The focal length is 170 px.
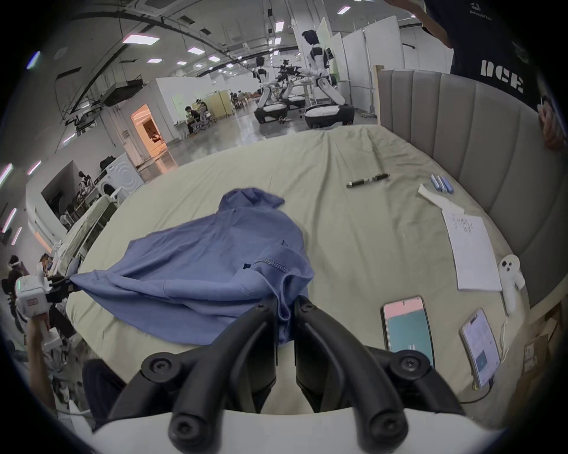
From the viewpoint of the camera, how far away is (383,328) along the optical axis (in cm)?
19.4

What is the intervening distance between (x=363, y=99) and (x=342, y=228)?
3690mm

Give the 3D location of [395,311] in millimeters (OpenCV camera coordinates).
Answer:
(169, 129, 199)

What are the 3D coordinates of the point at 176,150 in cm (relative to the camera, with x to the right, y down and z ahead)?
(-353.6, -253.9, 442.0)

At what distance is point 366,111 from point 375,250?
361.7 cm

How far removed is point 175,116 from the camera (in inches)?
197.43

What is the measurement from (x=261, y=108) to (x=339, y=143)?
3.393 metres

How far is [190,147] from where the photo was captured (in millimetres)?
3918

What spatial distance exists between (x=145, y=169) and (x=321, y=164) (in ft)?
20.521

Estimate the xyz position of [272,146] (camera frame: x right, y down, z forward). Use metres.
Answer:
(-0.059, -0.413, 0.792)

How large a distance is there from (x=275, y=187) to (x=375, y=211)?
29.3cm

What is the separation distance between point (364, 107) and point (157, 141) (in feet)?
27.659

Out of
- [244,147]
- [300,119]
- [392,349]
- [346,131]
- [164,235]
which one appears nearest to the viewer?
[392,349]

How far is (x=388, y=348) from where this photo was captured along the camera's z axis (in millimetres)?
167

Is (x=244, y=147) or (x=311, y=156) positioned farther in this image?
(x=244, y=147)

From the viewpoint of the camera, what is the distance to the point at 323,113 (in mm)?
1903

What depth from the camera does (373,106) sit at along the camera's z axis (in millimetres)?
2287

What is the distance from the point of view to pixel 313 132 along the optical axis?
0.842 meters

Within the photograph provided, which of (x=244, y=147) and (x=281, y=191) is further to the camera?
(x=244, y=147)

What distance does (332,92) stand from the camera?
178.9 centimetres

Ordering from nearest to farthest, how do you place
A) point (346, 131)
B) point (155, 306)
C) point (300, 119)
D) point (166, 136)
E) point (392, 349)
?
point (392, 349) < point (155, 306) < point (346, 131) < point (300, 119) < point (166, 136)

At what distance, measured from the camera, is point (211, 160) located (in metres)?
0.866

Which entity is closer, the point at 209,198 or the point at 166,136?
the point at 209,198
